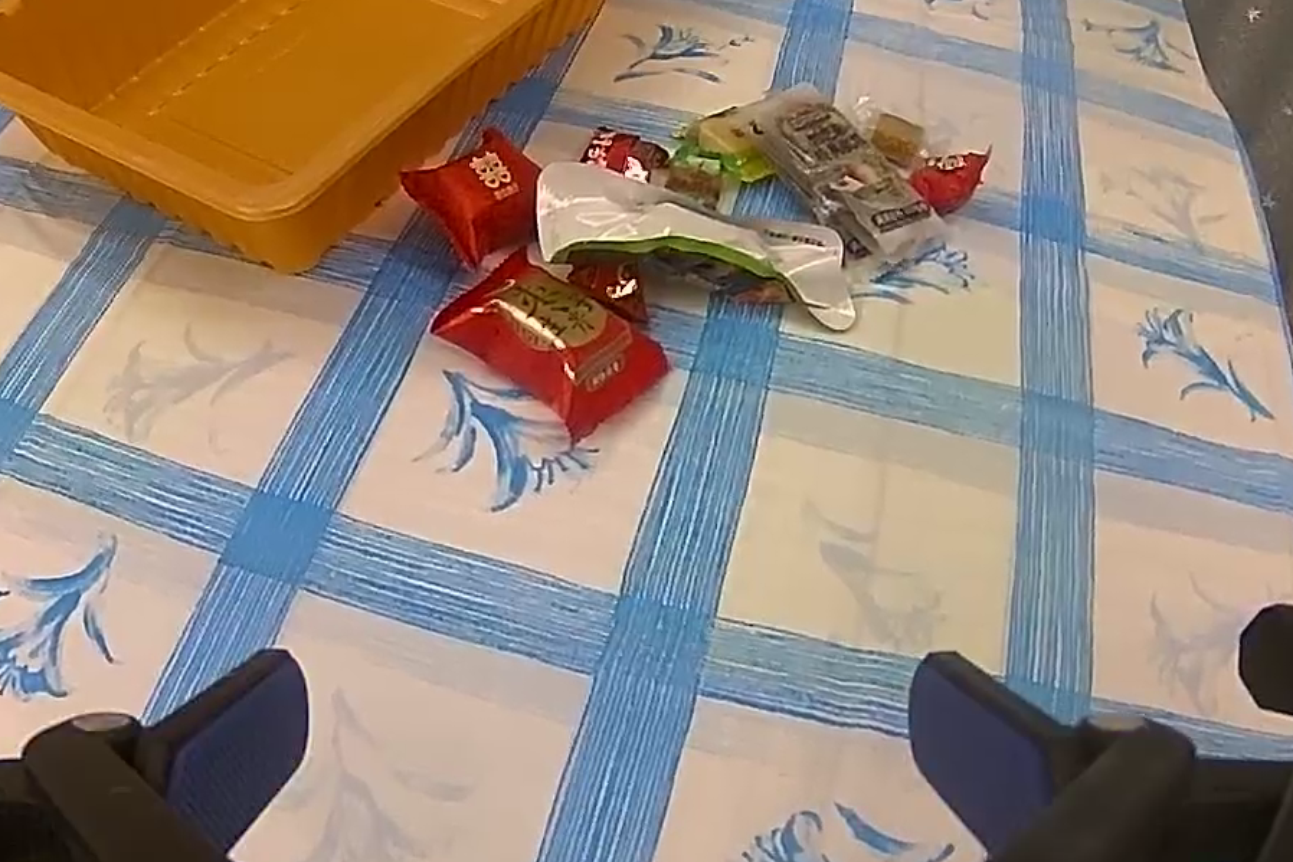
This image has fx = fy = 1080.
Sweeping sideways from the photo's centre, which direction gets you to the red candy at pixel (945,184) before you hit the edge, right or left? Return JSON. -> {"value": "right"}
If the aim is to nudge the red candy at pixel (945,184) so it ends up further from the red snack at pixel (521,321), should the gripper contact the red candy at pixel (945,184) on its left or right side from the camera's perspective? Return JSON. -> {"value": "left"}
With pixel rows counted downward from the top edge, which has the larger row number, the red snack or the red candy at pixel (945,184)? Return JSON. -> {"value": "the red snack"}
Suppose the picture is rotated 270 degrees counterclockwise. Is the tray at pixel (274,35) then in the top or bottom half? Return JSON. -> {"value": "top"}
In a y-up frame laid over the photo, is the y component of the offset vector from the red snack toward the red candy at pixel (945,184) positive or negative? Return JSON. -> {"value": "positive"}
